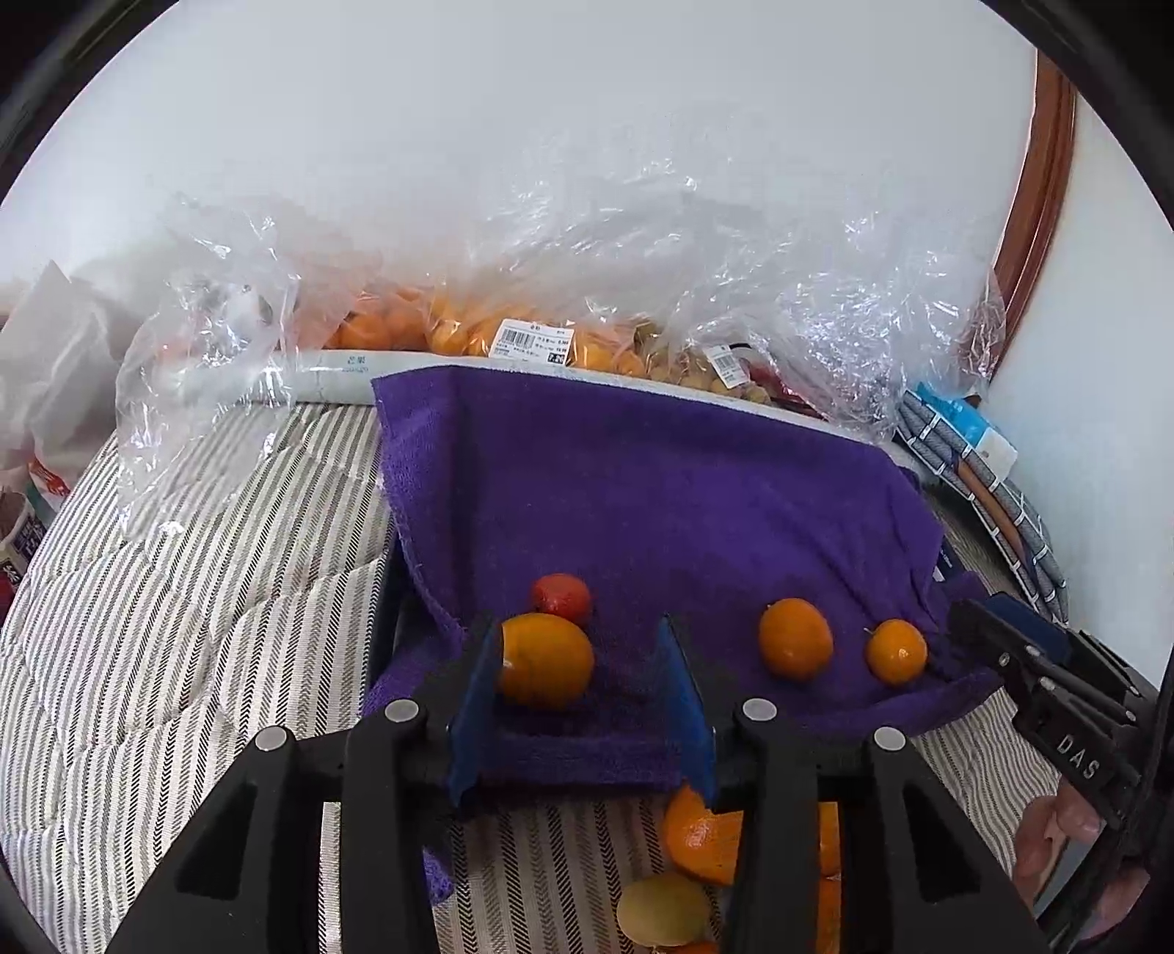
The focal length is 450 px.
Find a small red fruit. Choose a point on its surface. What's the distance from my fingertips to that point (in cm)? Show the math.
Where the fingertips would meet: pixel (579, 626), depth ≈ 13.1 cm
Small red fruit: pixel (562, 599), depth ≈ 16.0 cm
Ahead = object depth − fingertip depth = 16.0 − 13.1 = 2.9 cm
Right of the fingertips ≈ -0.6 cm
Down from the fingertips ≈ -0.2 cm
Total distance = √(ahead² + right² + down²) = √(2.9² + (-0.6)² + (-0.2)²) = 3.0 cm
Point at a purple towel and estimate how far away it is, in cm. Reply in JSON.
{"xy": [661, 500], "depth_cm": 24.3}
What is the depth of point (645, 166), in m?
0.300
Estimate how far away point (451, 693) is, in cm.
8.2
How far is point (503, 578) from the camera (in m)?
0.182
